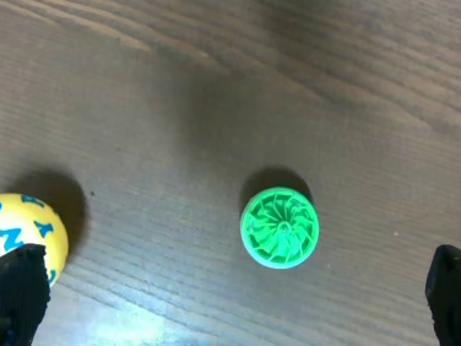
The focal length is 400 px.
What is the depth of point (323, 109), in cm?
30.3
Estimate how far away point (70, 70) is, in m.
0.296
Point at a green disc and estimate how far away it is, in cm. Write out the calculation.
Position in the image: (280, 222)
Endpoints: (279, 187), (279, 268)
Apparent span = 268 - 187 = 81 px
Physical span ≈ 5.2 cm
Distance from the camera = focal length * physical span / apparent span = 400 * 5.2 / 81 = 25.7 cm
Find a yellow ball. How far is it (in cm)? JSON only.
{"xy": [10, 221], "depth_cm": 21.9}
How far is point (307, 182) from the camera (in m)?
0.292
